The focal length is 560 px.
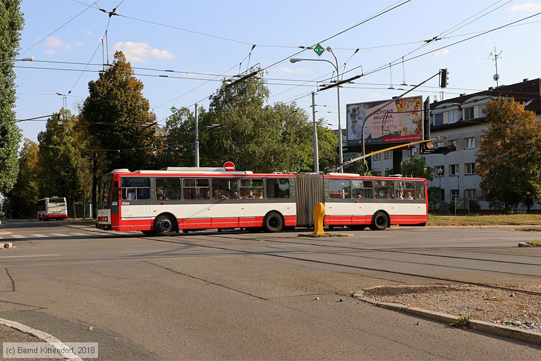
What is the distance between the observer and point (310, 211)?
29234mm

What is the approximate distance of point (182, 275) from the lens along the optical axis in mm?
11227

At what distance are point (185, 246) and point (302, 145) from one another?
146ft

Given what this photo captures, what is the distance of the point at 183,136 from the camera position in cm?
5097

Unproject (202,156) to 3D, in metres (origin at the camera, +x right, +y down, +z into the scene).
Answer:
(-6.05, -2.18, 50.34)

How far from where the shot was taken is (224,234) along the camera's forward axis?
2627 cm

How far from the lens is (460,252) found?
16359mm

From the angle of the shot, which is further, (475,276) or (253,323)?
(475,276)

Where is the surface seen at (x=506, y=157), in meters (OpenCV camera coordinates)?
(22.30, -2.13, 53.22)

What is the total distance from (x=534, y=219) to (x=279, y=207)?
22.2m

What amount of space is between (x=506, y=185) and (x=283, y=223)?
1255 inches

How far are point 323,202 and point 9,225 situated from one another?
34.9 meters

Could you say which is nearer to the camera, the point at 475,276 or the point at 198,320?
the point at 198,320

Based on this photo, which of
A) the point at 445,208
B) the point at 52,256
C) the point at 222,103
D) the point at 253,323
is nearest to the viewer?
the point at 253,323

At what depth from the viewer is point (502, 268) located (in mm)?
12289

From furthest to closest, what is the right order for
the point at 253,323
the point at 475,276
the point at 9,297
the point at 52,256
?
the point at 52,256 > the point at 475,276 > the point at 9,297 > the point at 253,323

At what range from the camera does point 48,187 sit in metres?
76.5

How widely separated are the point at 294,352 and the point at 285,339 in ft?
1.66

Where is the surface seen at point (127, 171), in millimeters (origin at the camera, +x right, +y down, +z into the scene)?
(-6284, -410, 24781)

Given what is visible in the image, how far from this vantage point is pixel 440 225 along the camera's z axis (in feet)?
116

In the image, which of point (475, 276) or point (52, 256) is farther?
point (52, 256)

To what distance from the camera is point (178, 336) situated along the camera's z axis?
20.4 feet

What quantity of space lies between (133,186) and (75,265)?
1191 centimetres
